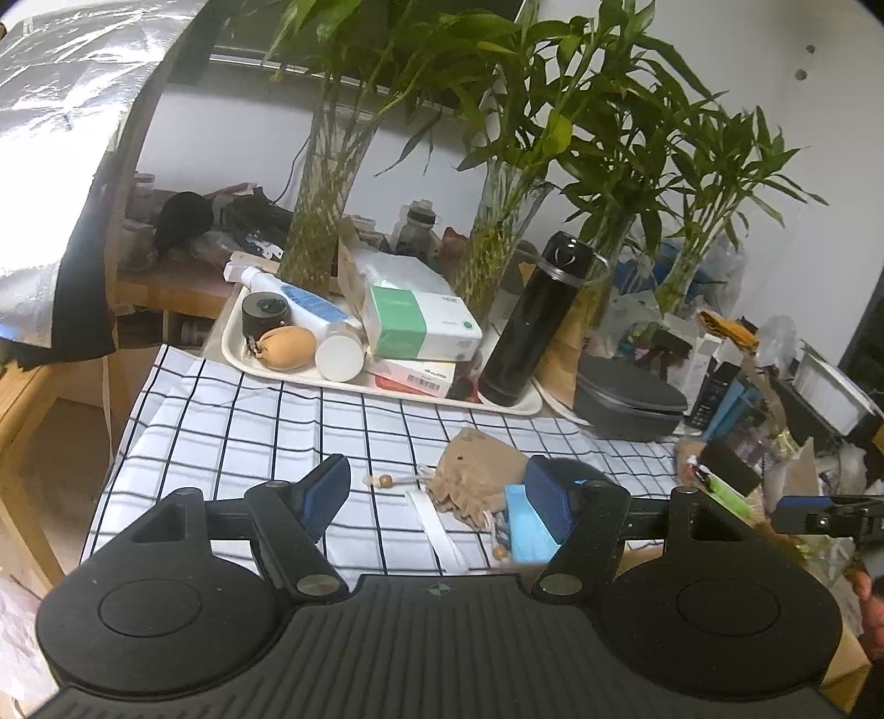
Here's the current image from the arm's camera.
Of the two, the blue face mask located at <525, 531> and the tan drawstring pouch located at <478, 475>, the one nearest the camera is the blue face mask.
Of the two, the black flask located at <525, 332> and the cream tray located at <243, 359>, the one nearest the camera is the cream tray.
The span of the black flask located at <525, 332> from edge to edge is 6 cm.
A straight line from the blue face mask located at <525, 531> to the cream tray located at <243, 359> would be 33 cm long.
